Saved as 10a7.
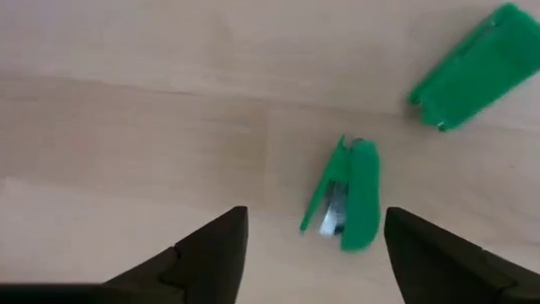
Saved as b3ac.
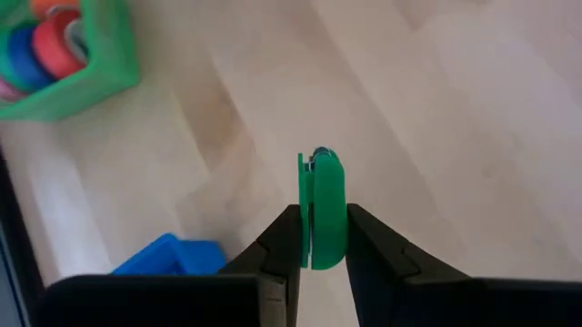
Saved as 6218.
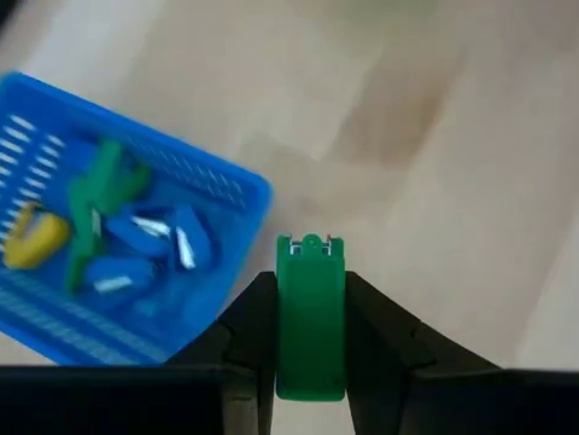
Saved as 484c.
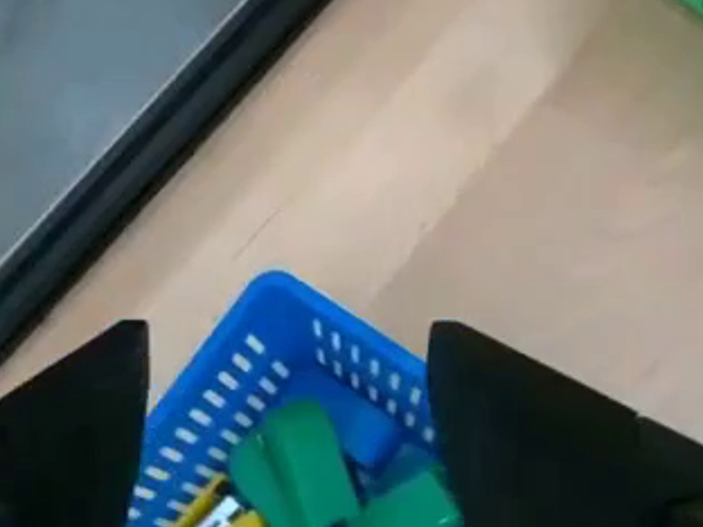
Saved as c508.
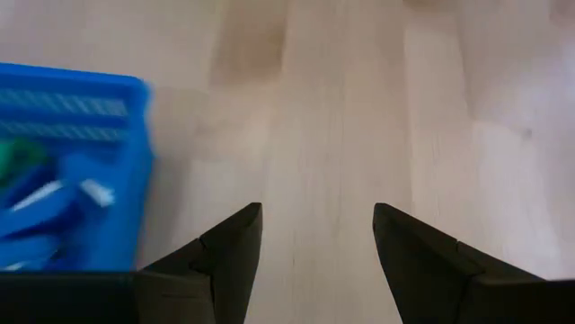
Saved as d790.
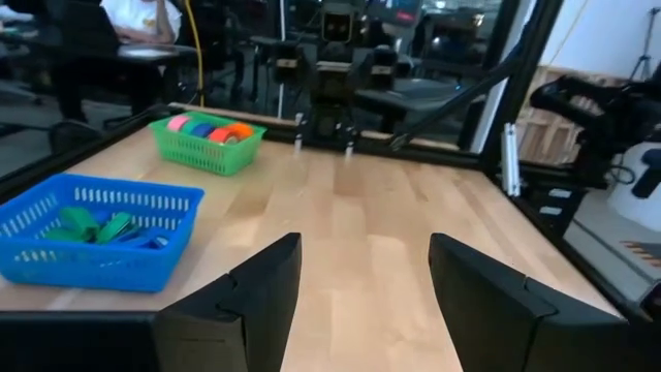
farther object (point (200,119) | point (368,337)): point (200,119)
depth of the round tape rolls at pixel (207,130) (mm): 522
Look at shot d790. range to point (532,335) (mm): 59
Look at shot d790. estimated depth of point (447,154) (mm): 741
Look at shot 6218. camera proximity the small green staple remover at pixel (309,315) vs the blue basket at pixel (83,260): small green staple remover
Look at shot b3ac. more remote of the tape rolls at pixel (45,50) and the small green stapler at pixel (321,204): tape rolls
